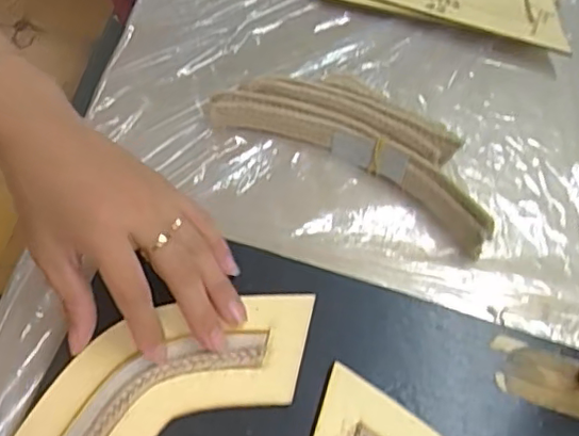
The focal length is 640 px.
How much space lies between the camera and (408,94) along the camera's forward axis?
0.479 m

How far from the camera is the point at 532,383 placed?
1.145 ft

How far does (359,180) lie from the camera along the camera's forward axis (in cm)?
43.5

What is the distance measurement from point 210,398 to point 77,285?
91 mm

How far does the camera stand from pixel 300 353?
0.342 metres

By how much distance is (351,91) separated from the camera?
1.435 ft

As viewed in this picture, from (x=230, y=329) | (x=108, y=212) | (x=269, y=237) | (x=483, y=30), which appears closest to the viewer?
(x=108, y=212)

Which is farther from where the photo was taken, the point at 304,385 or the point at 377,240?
the point at 377,240

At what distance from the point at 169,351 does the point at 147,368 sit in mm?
15

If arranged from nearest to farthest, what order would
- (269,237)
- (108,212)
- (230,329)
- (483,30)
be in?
(108,212) → (230,329) → (269,237) → (483,30)

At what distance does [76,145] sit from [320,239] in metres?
0.159

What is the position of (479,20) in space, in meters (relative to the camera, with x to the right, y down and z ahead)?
(0.145, -0.151, 0.504)

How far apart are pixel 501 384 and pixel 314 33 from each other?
294mm

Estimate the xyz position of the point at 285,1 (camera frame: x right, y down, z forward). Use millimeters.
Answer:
(-4, -173, 515)

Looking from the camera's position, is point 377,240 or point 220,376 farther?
point 377,240

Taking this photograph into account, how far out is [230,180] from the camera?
1.384 ft

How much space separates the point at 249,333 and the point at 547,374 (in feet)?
0.528

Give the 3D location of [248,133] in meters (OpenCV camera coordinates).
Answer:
(-0.029, -0.059, 0.449)

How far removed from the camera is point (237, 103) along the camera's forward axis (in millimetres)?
433

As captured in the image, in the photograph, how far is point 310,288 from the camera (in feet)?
1.189

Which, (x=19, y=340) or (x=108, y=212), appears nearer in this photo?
(x=108, y=212)

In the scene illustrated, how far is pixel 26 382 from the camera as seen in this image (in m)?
0.339

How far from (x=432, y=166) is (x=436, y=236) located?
0.148 feet
